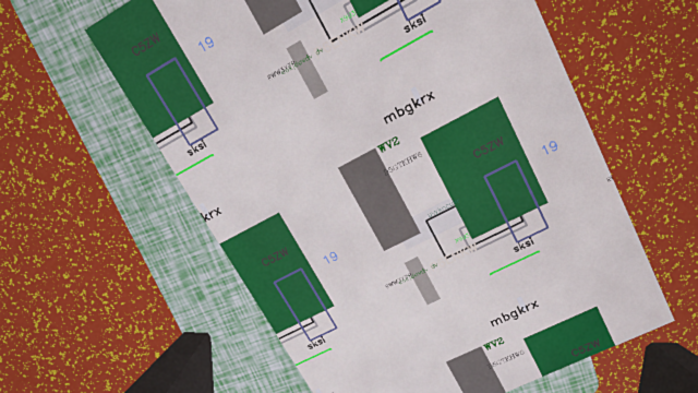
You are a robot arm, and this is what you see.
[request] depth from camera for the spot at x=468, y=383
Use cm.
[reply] Looks like 29.3 centimetres.
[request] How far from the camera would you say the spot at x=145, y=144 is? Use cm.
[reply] I'd say 26.8 centimetres.
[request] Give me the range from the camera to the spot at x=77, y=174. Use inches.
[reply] About 10.8 inches from the camera.
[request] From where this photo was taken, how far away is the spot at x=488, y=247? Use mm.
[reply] Depth: 272 millimetres.
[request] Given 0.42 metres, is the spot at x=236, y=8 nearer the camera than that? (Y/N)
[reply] Y
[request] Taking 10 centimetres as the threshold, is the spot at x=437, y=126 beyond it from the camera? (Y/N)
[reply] Y
